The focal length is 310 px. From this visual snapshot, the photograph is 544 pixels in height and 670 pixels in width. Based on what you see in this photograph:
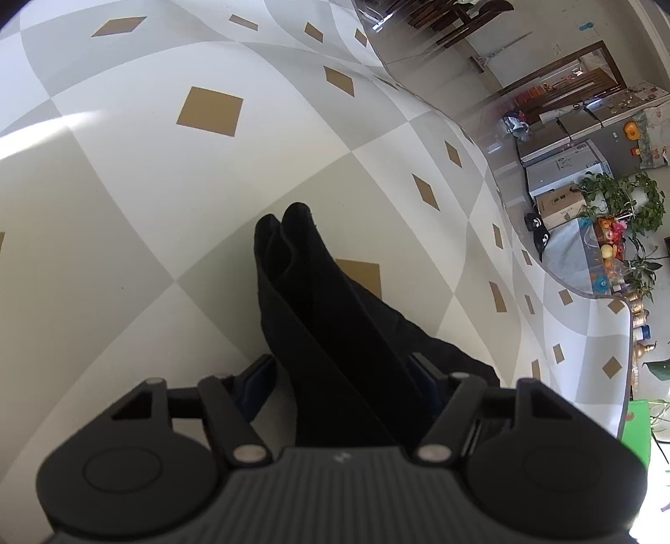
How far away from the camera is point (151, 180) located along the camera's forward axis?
0.145 m

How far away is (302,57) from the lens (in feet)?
0.931

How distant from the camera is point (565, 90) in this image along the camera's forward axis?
9.381 feet

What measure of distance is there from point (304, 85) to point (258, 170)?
0.421 feet

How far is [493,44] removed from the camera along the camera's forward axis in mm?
2898

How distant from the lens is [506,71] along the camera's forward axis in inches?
124.16

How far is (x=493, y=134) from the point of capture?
6.918ft

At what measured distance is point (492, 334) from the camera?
34.7cm

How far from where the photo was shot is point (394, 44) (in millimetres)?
1319

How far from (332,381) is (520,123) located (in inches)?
144.28

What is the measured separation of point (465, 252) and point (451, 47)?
345.4 cm

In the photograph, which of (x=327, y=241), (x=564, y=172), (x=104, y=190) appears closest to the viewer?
(x=104, y=190)

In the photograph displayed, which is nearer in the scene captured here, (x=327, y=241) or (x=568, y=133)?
(x=327, y=241)

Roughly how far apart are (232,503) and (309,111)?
279mm

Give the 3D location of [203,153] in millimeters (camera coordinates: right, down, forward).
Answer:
(-88, -86, 171)

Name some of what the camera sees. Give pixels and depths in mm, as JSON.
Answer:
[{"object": "diamond-patterned tablecloth", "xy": [125, 209], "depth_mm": 133}]

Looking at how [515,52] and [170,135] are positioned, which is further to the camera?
[515,52]

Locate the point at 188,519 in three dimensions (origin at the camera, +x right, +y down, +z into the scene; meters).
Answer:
(-0.027, 0.041, 0.039)
